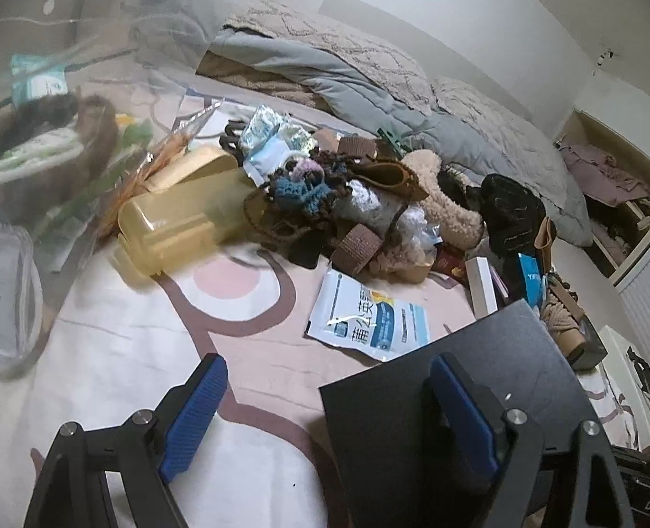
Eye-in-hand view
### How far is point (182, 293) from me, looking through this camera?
6.7 in

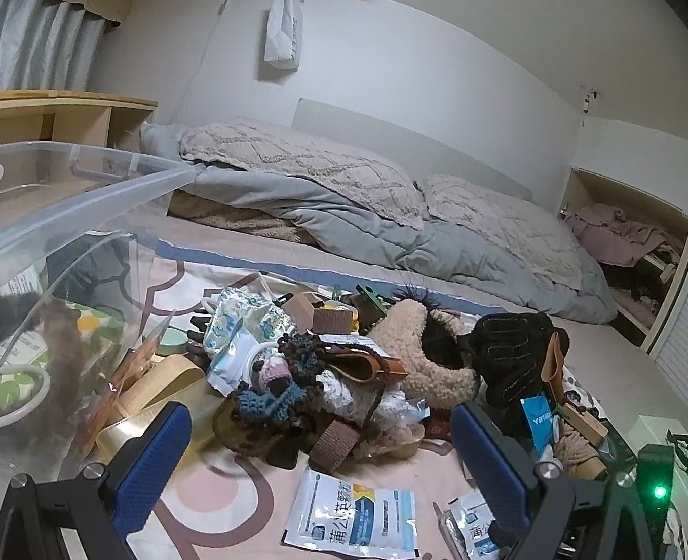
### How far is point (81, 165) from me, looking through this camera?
10.0 in

